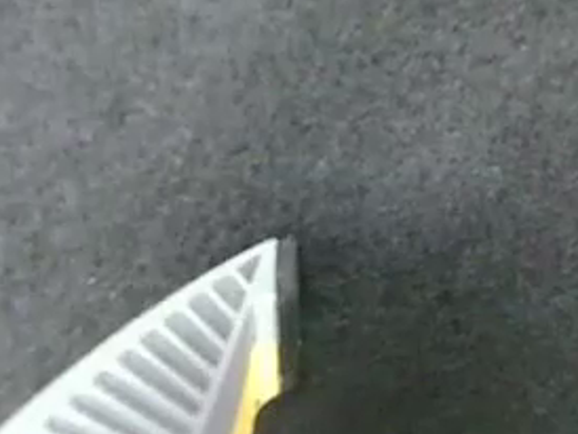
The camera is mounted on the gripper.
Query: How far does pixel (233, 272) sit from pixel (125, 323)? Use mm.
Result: around 17 millimetres
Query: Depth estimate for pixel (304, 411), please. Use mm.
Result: around 118 millimetres
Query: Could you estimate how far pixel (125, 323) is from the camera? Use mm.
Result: around 115 millimetres
